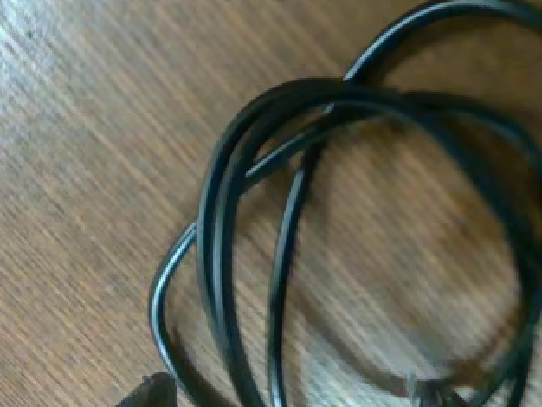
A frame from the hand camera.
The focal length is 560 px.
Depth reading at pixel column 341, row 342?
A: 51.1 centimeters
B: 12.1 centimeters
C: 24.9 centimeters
B
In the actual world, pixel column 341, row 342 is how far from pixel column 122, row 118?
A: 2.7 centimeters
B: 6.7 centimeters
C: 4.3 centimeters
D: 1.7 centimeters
B
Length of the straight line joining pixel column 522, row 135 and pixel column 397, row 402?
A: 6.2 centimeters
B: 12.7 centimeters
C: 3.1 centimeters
A
